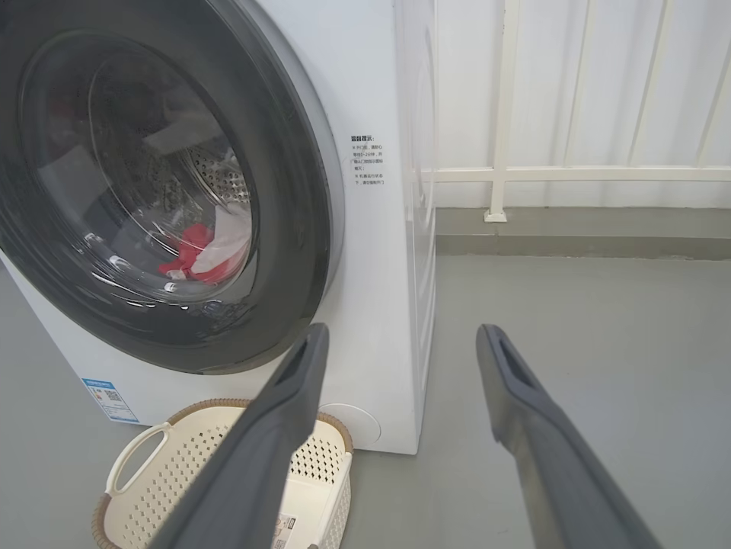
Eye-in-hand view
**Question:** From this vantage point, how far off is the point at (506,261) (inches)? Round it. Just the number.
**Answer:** 43

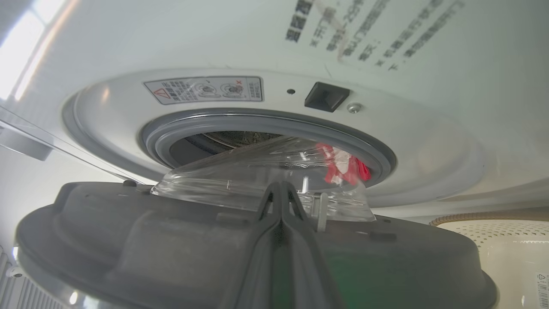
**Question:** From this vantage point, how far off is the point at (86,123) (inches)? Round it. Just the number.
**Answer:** 7

